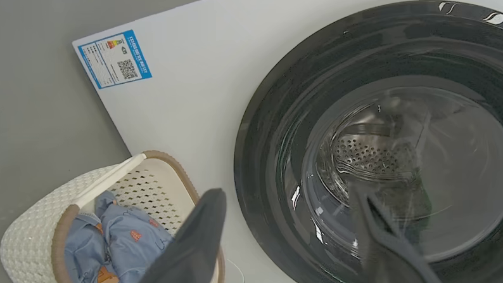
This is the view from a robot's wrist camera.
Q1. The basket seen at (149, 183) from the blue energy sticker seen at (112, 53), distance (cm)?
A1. 19.3cm

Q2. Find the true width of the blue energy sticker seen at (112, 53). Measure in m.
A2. 0.062m

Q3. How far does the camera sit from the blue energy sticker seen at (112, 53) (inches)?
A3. 16.6in

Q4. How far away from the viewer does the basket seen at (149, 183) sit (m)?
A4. 0.473m

